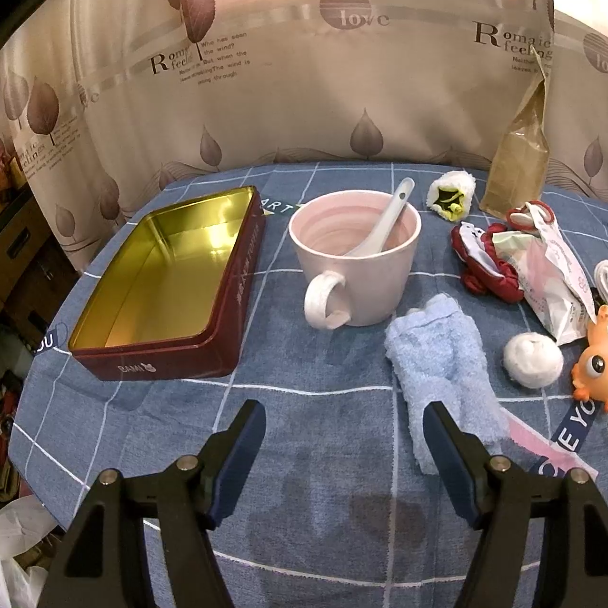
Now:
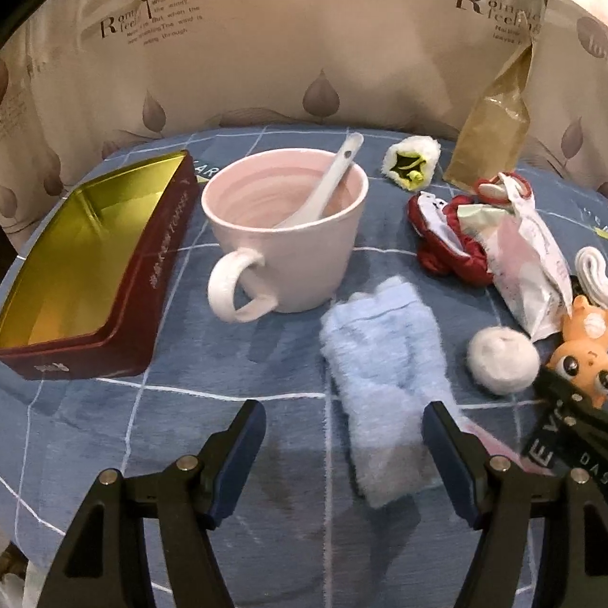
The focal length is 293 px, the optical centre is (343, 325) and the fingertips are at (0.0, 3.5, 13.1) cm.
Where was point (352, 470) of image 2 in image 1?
[411, 445]
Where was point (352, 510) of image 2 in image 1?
[413, 478]
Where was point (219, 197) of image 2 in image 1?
[301, 229]
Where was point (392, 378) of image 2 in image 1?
[440, 372]
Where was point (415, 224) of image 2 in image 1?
[458, 251]
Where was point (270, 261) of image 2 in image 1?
[349, 282]
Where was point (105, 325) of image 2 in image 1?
[205, 331]
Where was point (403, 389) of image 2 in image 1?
[449, 380]
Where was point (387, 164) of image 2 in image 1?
[430, 198]
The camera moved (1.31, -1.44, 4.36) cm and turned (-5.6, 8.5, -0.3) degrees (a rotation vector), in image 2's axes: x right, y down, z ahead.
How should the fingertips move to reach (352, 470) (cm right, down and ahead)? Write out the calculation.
Same point in image 1: (411, 445)
Lens distortion: large, but it mostly cancels out here
Corrected for the turn = (411, 445) rotated by (5.6, -8.5, 0.3) degrees = (364, 411)
Disparity in y = 411 − 470 = -59 px
Pixels from centre = 411 − 325 = 86 px
Depth = (focal length × move down − pixels from centre × move ahead) / disparity = (293 × (-1.44) − 86 × 4.36) / (-59) = (-421.92 − 374.96) / (-59) = -796.88 / (-59) = 13.5 cm
Right of the camera ≈ 0.5 cm
Down from the camera ≈ 7.3 cm
Offset = (right, down, depth) − fingertips = (0.5, 7.3, 13.5) − (0.0, 3.5, 13.1) = (0.5, 3.8, 0.4) cm
Is that point where the fingertips would close? no
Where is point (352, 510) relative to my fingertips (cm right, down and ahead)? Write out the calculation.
Same point in image 1: (413, 478)
Lens distortion: too large to triangulate
Estimated depth ≈ 12.4 cm
Right of the camera ≈ 0.4 cm
Down from the camera ≈ 9.2 cm
Offset = (right, down, depth) − fingertips = (0.4, 9.2, 12.4) − (0.0, 3.5, 13.1) = (0.4, 5.7, -0.7) cm
Is that point where the fingertips would close? no
